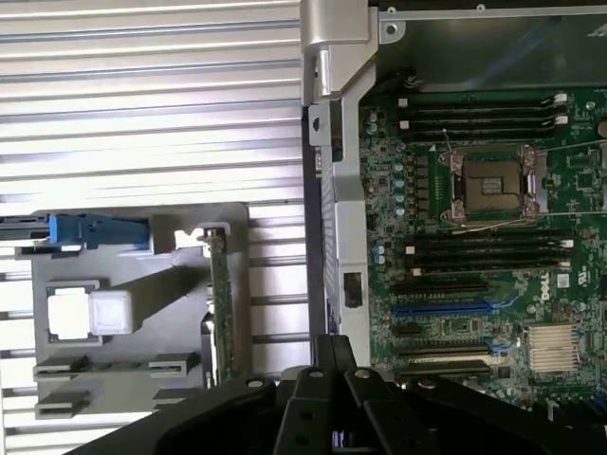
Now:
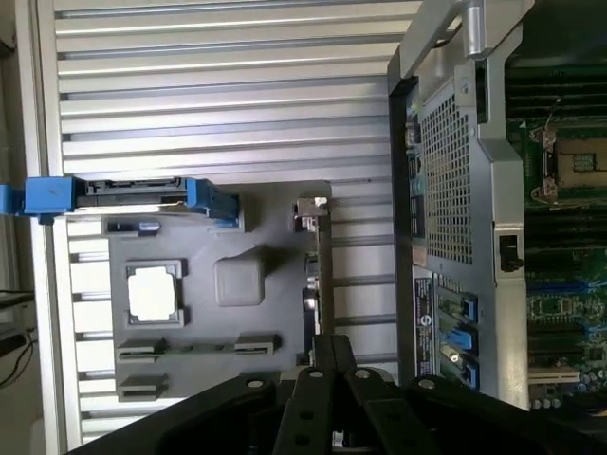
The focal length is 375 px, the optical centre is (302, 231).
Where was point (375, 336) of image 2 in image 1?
[292, 353]
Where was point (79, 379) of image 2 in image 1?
[4, 396]
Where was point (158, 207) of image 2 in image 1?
[32, 241]
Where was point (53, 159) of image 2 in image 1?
out of view
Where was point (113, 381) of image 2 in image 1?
[36, 398]
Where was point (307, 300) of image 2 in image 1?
[206, 323]
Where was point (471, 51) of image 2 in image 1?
[323, 92]
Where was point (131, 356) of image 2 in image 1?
[48, 375]
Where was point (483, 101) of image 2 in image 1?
[339, 140]
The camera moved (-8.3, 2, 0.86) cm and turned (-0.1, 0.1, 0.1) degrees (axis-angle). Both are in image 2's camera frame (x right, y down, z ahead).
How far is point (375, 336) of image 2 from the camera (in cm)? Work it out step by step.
Match in image 1: (292, 353)
Lens distortion: small
With the camera's turn undone = (292, 353) rotated by (0.1, -0.1, -0.1) degrees = (292, 352)
Parallax in x = 292 - 375 = -83 px
Pixels from centre = 292 - 302 = -10 px
Depth = (focal length * move right - pixels from centre * move ahead) / parallax = (375 * (-8.3) - (-10) * 0.86) / (-83) = (-3112.5 - (-8.6)) / (-83) = -3103.9 / (-83) = 37.4 cm
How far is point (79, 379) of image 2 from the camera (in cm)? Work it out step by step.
Match in image 1: (4, 396)
Lens distortion: small
With the camera's turn undone = (4, 396) rotated by (0.1, -0.1, -0.1) degrees = (3, 396)
Parallax in x = 3 - 79 = -76 px
Pixels from centre = 3 - 302 = -299 px
Depth = (focal length * move right - pixels from centre * move ahead) / parallax = (375 * (-8.3) - (-299) * 0.86) / (-76) = (-3112.5 - (-257.14)) / (-76) = -2855.36 / (-76) = 37.6 cm
